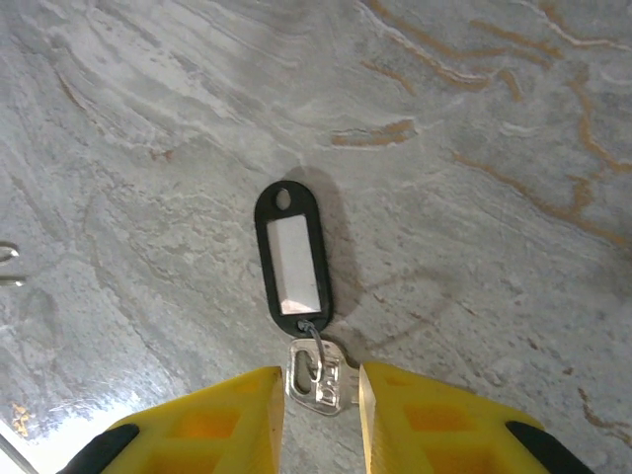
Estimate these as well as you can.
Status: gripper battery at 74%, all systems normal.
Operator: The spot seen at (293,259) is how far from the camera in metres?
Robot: around 0.12m
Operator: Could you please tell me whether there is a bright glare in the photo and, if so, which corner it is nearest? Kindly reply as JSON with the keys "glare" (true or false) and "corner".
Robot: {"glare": true, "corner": "bottom left"}
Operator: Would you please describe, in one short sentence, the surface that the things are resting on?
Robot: It is a grey, stone-like surface with brownish and whitish veins.
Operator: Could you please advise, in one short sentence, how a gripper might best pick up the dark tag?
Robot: Close the fingers gently across the tag's narrower width and lift slowly, as a metal piece is attached by a ring.
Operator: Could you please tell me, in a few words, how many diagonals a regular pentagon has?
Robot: Five diagonals.
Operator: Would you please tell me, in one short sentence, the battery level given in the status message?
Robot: The gripper battery is at 74%.
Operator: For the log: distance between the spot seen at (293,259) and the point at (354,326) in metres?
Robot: around 0.03m
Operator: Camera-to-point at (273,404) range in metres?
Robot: around 0.08m
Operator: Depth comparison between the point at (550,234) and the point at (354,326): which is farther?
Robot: the point at (354,326)
